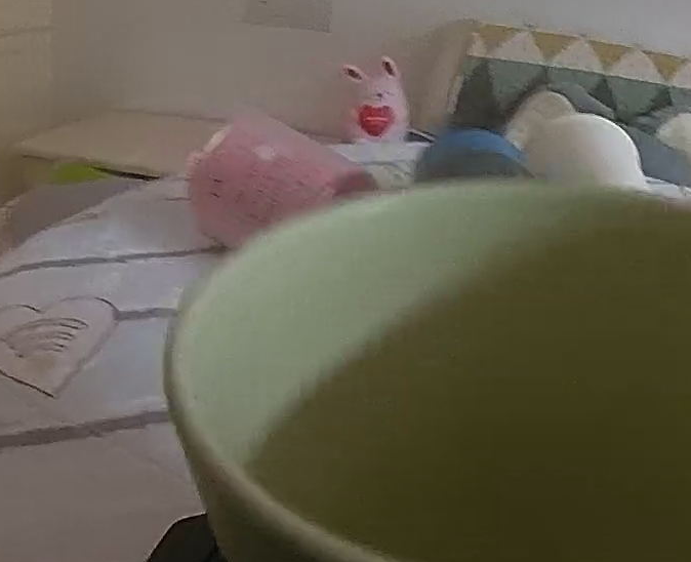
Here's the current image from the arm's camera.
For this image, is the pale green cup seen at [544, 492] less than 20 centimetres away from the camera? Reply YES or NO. YES
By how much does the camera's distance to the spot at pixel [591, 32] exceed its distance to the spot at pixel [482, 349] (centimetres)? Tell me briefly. 104.2 centimetres, approximately.
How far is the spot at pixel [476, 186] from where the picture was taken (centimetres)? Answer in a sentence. The camera is 9.3 centimetres from the spot at pixel [476, 186].
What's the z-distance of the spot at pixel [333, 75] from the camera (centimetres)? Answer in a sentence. I'd say 145.3 centimetres.
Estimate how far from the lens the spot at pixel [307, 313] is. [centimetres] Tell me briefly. 8.7 centimetres from the camera.
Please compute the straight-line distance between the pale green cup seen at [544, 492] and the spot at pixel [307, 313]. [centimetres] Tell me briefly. About 5.6 centimetres, straight-line.
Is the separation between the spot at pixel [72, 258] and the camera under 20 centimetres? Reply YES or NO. NO
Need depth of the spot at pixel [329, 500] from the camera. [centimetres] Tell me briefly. Somewhere near 9.8 centimetres.
